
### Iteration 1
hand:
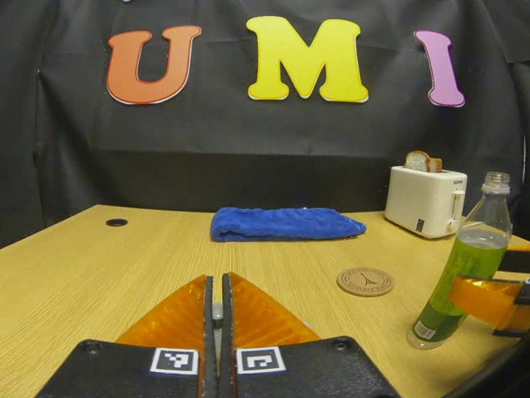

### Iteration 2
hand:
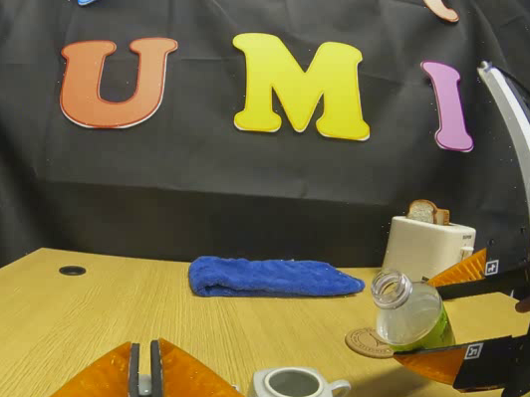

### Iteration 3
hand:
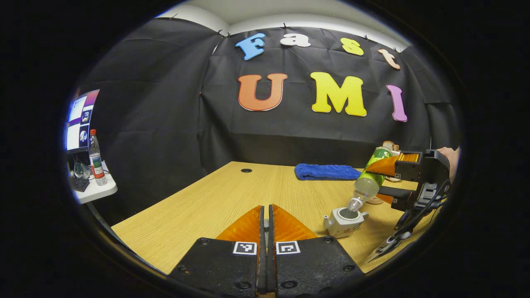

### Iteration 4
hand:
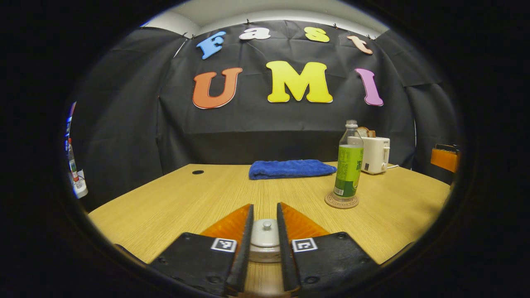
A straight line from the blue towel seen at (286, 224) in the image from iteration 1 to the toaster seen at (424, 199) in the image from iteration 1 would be 31.3 cm long.
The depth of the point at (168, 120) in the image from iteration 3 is 56.8 cm.
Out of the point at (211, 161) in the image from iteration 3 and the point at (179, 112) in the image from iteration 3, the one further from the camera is the point at (211, 161) in the image from iteration 3.
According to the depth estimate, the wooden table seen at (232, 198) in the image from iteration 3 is 34.9 cm from the camera.
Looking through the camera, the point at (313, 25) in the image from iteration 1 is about 61.7 cm away.
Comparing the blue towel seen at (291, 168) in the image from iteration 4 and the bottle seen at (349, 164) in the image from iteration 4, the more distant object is the blue towel.
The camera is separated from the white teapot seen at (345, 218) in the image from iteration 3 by 16.8 cm.
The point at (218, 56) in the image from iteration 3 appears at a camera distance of 69.7 cm.
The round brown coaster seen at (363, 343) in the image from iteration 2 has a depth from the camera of 37.6 cm.
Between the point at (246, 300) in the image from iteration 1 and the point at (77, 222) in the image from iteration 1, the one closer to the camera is the point at (246, 300) in the image from iteration 1.
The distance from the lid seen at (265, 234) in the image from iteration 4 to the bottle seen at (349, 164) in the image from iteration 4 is 22.8 cm.
